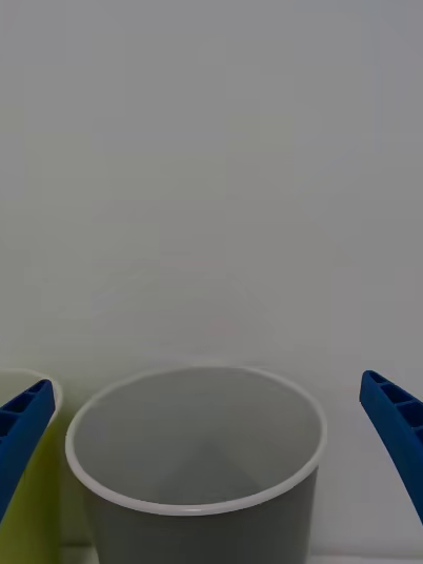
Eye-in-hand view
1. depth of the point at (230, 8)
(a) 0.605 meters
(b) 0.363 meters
b
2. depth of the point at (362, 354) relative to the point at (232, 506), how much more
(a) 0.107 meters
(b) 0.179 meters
b
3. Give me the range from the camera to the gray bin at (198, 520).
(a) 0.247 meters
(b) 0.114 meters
a
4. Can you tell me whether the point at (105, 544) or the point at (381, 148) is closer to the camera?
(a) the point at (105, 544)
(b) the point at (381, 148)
a
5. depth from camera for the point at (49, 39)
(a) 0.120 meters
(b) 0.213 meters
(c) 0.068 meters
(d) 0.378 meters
d
